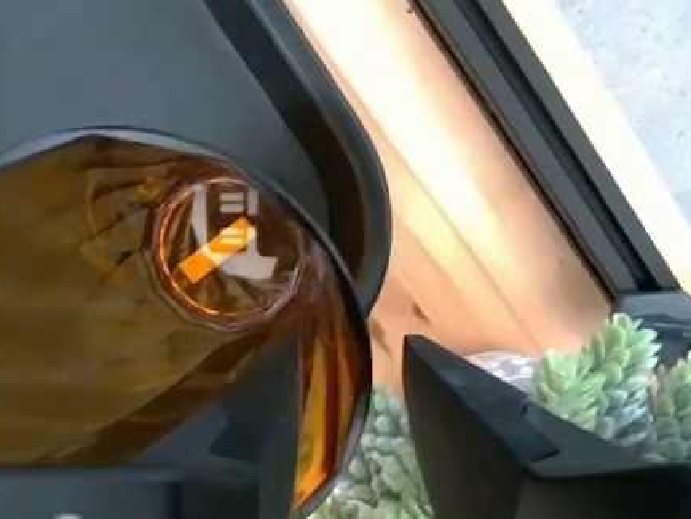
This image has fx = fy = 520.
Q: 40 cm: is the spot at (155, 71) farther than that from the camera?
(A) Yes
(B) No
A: B
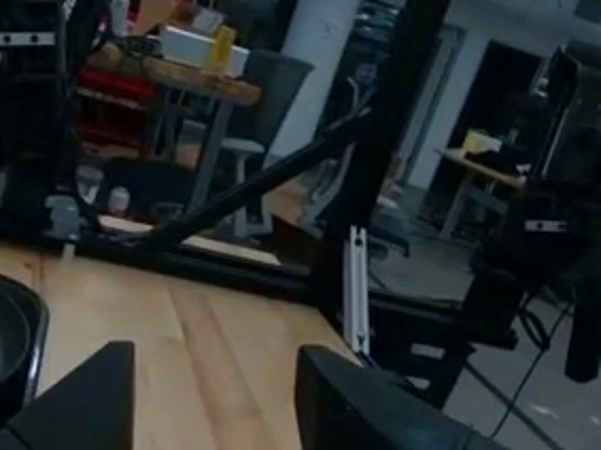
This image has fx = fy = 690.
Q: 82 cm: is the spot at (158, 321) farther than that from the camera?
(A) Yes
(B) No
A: B
